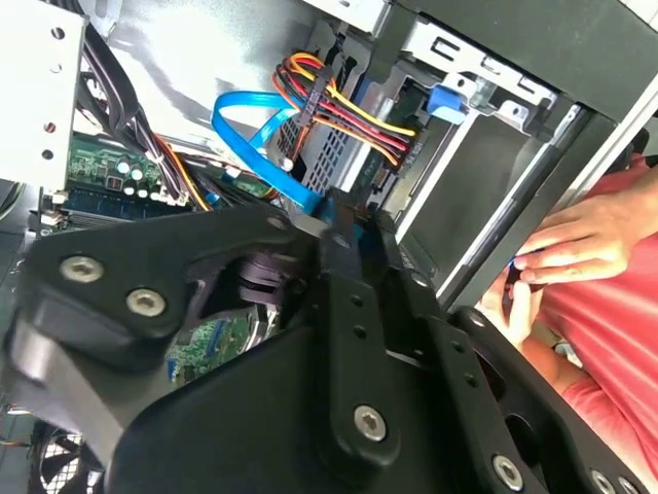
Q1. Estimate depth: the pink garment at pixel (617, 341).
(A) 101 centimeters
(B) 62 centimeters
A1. (B)

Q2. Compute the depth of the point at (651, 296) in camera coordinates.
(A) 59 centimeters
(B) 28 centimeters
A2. (A)

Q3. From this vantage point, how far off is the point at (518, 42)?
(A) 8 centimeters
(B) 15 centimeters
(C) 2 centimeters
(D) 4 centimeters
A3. (B)

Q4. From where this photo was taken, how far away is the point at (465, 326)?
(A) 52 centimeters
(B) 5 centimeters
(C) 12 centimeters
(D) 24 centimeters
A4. (C)

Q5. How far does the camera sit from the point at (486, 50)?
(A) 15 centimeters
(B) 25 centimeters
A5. (A)

